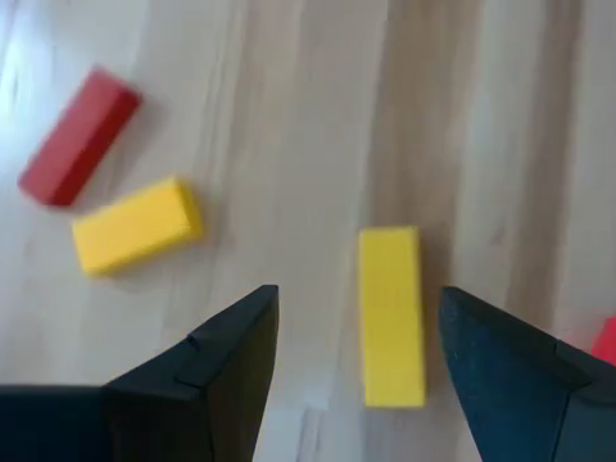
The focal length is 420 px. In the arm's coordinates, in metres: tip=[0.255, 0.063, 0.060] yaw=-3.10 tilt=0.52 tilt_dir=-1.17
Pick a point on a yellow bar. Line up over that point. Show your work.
Yellow bar: at (390, 315)
Spot straight below the gripper: (383, 302)
Gap right in the image ≈ 0.003 m
Gap up in the image ≈ -0.005 m
Image right, in the arm's axes = (cos(yaw), sin(yaw)) = (cos(-3.10), sin(-3.10)) = (-0.999, -0.042)
Image up, in the arm's axes = (-sin(yaw), cos(yaw)) = (0.042, -0.999)
Move = gap right × image right + gap up × image up = 0.003 × (-0.999, -0.042) + (-0.005) × (0.042, -0.999) = (-0.003, 0.005) m
Target = tip + move = (0.255, 0.063) + (-0.003, 0.005) = (0.252, 0.068) m
Distance to move = √((-0.003)² + 0.005²) = 0.006 m
Lined up before moving (within 0.02 m)? 0.006 < 0.02, so yes
